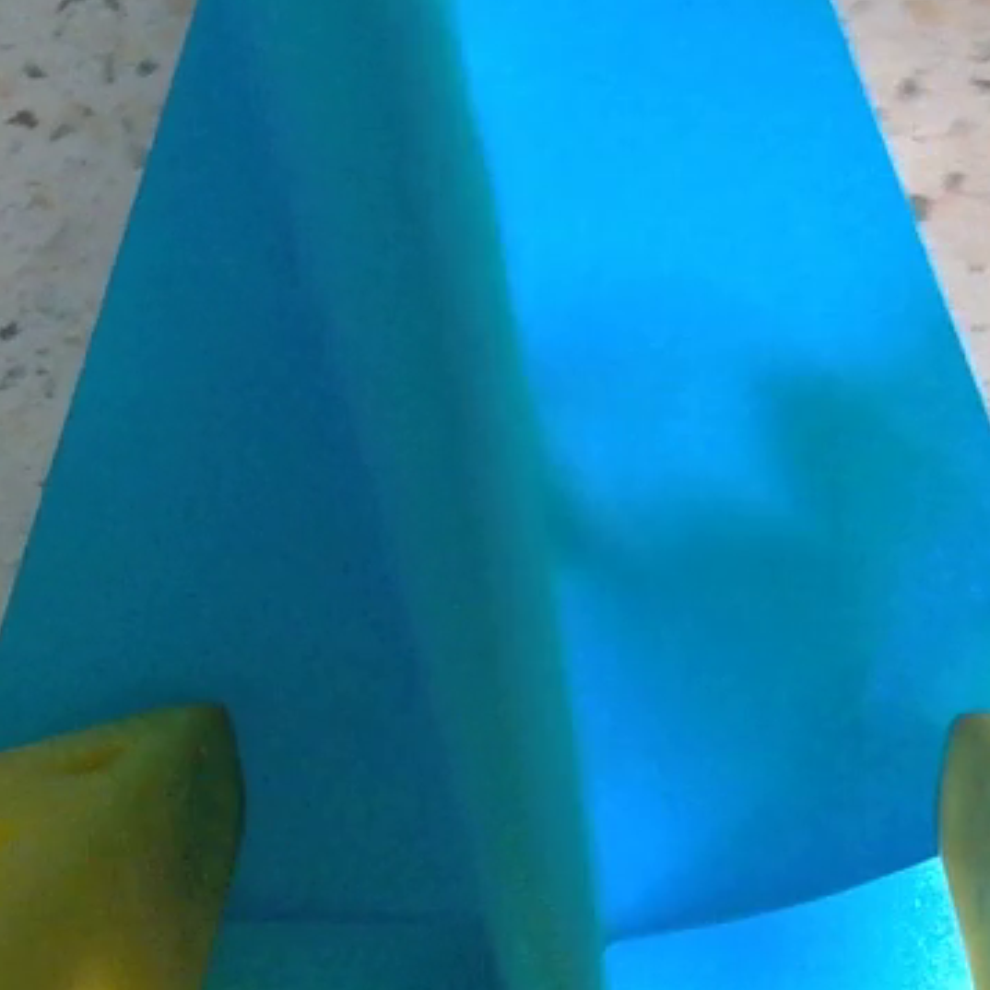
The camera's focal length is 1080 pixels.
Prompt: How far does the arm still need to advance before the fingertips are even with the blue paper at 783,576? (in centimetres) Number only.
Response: 2.4

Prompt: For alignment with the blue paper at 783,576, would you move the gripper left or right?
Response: right

